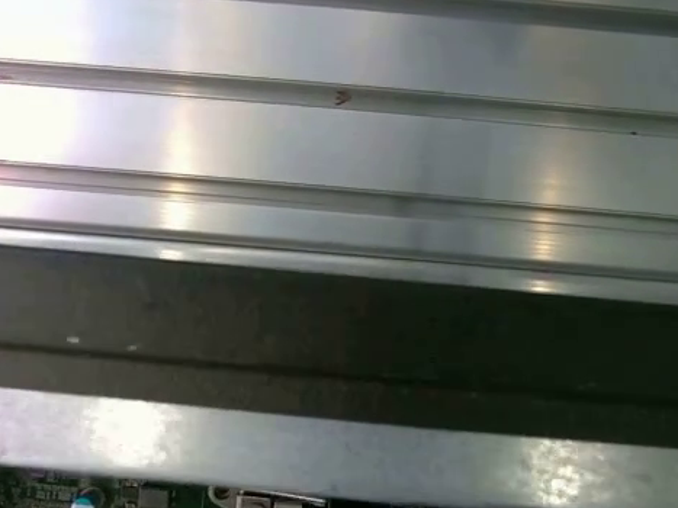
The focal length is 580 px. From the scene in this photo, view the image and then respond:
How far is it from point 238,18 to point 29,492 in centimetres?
19.0

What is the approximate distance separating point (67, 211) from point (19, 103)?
0.153ft

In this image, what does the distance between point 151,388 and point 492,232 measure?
20.1 centimetres

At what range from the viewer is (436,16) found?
0.752 feet

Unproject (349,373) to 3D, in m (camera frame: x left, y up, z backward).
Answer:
(-0.001, -0.010, -0.047)

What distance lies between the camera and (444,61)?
228 mm

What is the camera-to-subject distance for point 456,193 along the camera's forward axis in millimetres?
230

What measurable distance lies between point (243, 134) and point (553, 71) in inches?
4.88

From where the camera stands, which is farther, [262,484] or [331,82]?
[331,82]

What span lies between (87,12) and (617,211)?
0.22 meters

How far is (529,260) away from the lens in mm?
231

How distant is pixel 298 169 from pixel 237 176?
0.02m

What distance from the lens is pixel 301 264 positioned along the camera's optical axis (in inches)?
9.01

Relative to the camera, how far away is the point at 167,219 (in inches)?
8.96

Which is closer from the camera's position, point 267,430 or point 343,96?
point 267,430

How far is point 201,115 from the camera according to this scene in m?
0.23

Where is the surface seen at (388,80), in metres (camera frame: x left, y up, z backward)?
(-0.019, 0.067, -0.228)

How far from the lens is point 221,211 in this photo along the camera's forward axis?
22.9cm

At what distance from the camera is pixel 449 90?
0.749 ft

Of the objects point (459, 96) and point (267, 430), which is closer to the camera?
point (267, 430)

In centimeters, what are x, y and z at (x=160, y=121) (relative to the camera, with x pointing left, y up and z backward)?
(7.1, 5.2, -22.7)
